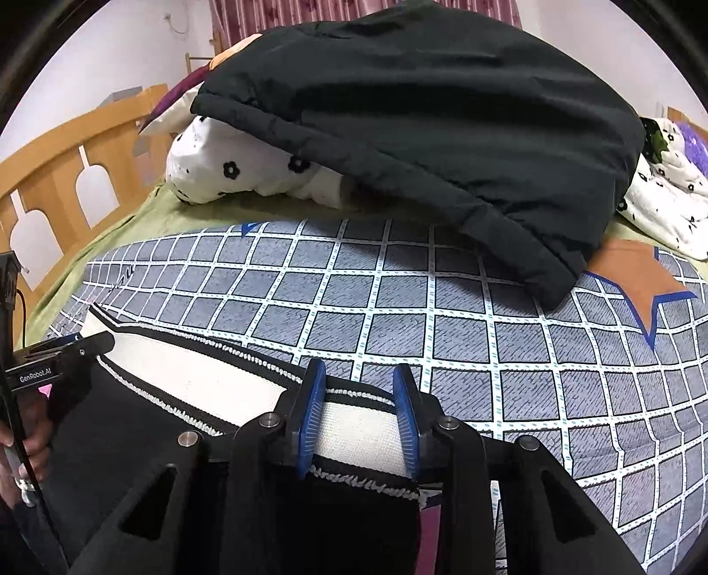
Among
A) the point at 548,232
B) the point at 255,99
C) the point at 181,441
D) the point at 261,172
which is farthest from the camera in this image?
the point at 261,172

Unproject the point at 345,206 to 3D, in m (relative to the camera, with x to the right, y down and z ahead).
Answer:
(-0.016, -0.111, 0.304)

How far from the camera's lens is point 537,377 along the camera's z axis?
0.138 m

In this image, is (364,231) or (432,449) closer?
(432,449)

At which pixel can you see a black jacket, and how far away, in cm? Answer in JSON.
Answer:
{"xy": [421, 111], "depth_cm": 16.8}

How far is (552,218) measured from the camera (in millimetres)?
144

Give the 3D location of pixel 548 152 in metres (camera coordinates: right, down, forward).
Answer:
(0.140, -0.110, 0.143)

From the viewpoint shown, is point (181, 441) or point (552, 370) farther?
point (552, 370)

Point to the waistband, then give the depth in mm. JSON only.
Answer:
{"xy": [186, 367], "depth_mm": 115}

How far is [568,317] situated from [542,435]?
0.325ft

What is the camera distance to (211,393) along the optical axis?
0.106 m

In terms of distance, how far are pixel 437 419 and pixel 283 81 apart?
275 millimetres

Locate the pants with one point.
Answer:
(133,442)

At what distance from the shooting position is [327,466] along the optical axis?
0.265 feet

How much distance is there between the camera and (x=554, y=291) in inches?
6.19

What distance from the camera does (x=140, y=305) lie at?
0.237m

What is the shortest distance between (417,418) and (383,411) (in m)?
0.024

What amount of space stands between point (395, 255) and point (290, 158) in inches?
7.45

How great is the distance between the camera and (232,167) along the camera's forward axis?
0.298 meters

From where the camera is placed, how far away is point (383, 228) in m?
0.256
